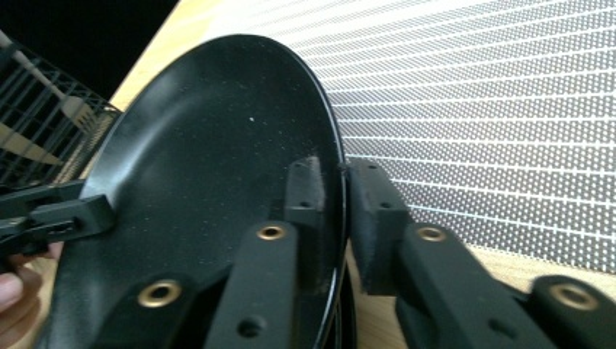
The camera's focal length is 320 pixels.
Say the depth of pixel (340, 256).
Pixel (340, 256) sits about 9.3 centimetres away.
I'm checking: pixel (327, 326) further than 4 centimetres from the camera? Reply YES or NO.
YES
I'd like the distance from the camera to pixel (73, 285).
It's roughly 19.5 centimetres from the lens.
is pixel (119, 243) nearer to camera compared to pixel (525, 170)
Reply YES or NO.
NO
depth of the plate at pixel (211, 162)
19.6 centimetres or so.
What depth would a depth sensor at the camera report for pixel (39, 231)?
Close to 19.0 centimetres.
